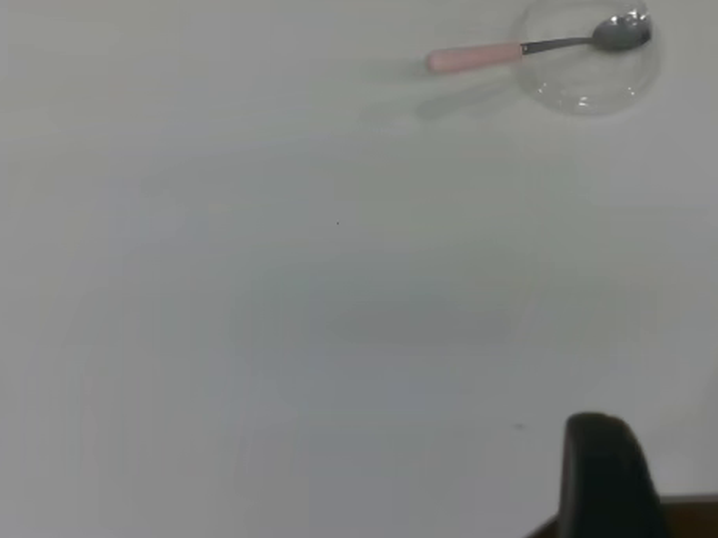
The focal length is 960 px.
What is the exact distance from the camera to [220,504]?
0.465m

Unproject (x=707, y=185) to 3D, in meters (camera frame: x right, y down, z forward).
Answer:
(0.191, -0.046, 0.517)

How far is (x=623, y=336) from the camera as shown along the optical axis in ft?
1.591

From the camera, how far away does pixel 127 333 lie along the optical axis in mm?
504

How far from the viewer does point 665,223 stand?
509 millimetres

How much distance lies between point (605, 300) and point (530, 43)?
0.167m

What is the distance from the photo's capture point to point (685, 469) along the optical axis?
45.5 cm

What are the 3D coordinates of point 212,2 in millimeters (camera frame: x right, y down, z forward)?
(-89, -163, 593)

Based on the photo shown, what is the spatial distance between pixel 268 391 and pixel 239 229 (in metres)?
0.094

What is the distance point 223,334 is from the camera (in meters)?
0.500

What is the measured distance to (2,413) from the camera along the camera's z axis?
0.492 meters

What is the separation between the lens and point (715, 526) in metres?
1.178

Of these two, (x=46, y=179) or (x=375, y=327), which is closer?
(x=375, y=327)

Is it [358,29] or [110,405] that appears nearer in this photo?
[110,405]

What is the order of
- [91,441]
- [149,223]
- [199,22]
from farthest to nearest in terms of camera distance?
[199,22]
[149,223]
[91,441]

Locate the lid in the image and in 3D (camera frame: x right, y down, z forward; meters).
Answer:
(587, 87), at (0.132, -0.105, 0.548)

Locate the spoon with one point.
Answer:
(535, 49)

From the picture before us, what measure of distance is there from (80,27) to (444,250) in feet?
0.862

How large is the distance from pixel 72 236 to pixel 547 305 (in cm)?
25.7
